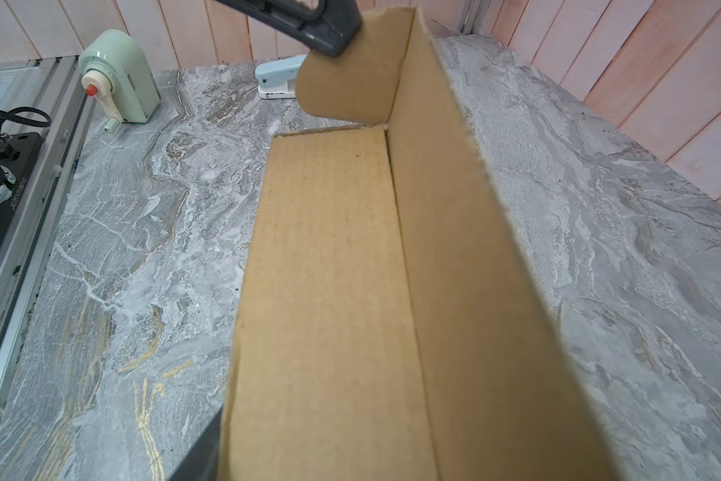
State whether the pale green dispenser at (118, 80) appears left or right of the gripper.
left
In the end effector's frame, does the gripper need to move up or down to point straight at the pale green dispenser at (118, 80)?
up
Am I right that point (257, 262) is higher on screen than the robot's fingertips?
yes
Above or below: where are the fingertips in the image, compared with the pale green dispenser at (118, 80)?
below
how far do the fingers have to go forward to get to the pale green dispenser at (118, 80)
0.348 metres
